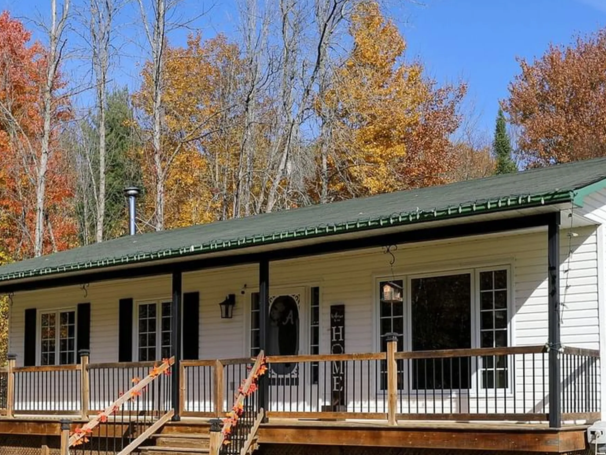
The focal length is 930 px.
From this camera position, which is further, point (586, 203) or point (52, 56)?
point (52, 56)

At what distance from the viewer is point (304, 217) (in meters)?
15.4

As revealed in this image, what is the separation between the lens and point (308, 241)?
12.7 m

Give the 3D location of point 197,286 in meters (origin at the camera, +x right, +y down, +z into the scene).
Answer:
(-1.87, 1.04, 16.55)

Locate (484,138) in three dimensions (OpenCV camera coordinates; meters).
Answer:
(8.66, -4.19, 44.82)

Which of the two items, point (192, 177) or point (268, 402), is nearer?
point (268, 402)

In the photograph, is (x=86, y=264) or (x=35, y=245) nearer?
(x=86, y=264)

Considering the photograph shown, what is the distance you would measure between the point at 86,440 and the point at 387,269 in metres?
5.62

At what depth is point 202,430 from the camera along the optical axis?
44.6 ft

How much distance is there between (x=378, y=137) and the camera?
30286 mm

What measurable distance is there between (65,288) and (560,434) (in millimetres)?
11745

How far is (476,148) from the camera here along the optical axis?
43243 mm

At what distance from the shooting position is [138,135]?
35686mm

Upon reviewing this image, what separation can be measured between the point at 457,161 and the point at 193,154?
11567 millimetres

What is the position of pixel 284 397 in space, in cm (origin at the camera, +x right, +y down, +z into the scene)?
(-30, 267, 1455)

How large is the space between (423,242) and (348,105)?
1768 cm

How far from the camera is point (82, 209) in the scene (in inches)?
1465

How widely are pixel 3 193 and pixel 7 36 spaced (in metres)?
7.40

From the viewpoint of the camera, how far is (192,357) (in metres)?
16.3

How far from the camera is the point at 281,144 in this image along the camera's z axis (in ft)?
95.2

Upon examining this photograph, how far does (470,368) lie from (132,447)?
491 centimetres

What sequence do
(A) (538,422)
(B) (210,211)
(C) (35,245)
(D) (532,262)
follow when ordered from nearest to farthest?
(A) (538,422) → (D) (532,262) → (C) (35,245) → (B) (210,211)

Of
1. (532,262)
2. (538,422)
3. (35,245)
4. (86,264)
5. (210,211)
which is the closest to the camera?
(538,422)
